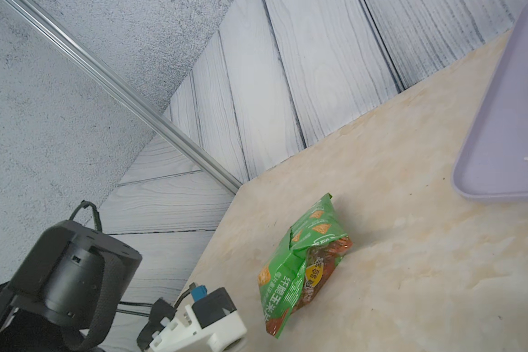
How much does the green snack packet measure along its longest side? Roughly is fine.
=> 11 cm
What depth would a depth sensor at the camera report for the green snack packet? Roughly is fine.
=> 27 cm
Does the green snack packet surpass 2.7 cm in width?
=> yes
